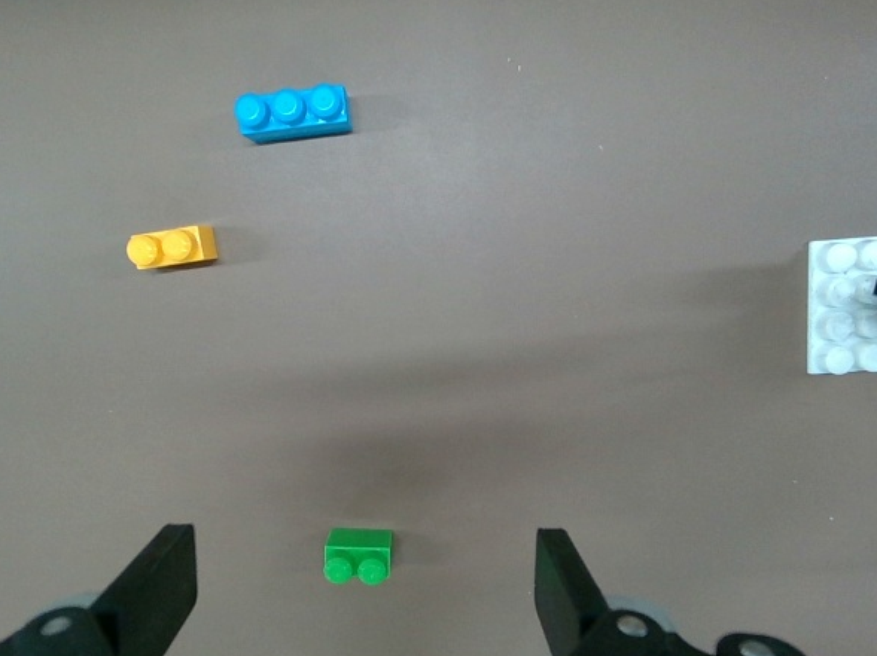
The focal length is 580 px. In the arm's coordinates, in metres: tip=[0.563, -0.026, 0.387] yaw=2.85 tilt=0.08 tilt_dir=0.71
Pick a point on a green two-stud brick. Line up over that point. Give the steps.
Green two-stud brick: at (356, 552)
Spot straight below the gripper: (411, 324)
Gap right in the image ≈ -0.054 m
Gap up in the image ≈ -0.210 m
Image right, in the arm's axes = (cos(yaw), sin(yaw)) = (cos(2.85), sin(2.85)) = (-0.958, 0.287)
Image up, in the arm's axes = (-sin(yaw), cos(yaw)) = (-0.287, -0.958)
Move = gap right × image right + gap up × image up = -0.054 × (-0.958, 0.287) + (-0.210) × (-0.287, -0.958) = (0.112, 0.186) m
New position = tip + move = (0.563, -0.026) + (0.112, 0.186) = (0.675, 0.160) m
Distance to move = √(0.112² + 0.186²) = 0.217 m
Lined up before the move (within 0.02 m)? 0.217 ≥ 0.02, so no
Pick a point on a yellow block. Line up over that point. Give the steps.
Yellow block: at (186, 244)
Spot straight below the gripper: (411, 324)
Gap right in the image ≈ -0.192 m
Gap up in the image ≈ 0.080 m
Image right, in the arm's axes = (cos(yaw), sin(yaw)) = (cos(2.85), sin(2.85)) = (-0.958, 0.287)
Image up, in the arm's axes = (-sin(yaw), cos(yaw)) = (-0.287, -0.958)
Move = gap right × image right + gap up × image up = -0.192 × (-0.958, 0.287) + 0.080 × (-0.287, -0.958) = (0.161, -0.132) m
New position = tip + move = (0.563, -0.026) + (0.161, -0.132) = (0.724, -0.158) m
Distance to move = √(0.161² + (-0.132)²) = 0.208 m
Lined up before the move (within 0.02 m)? 0.208 ≥ 0.02, so no
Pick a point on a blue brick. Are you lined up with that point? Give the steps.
Blue brick: at (289, 113)
Spot straight below the gripper: (411, 324)
Gap right in the image ≈ -0.097 m
Gap up in the image ≈ 0.187 m
Image right, in the arm's axes = (cos(yaw), sin(yaw)) = (cos(2.85), sin(2.85)) = (-0.958, 0.287)
Image up, in the arm's axes = (-sin(yaw), cos(yaw)) = (-0.287, -0.958)
Move = gap right × image right + gap up × image up = -0.097 × (-0.958, 0.287) + 0.187 × (-0.287, -0.958) = (0.039, -0.207) m
New position = tip + move = (0.563, -0.026) + (0.039, -0.207) = (0.602, -0.233) m
Distance to move = √(0.039² + (-0.207)²) = 0.211 m
Lined up (within 0.02 m)? 0.211 ≥ 0.02, so no
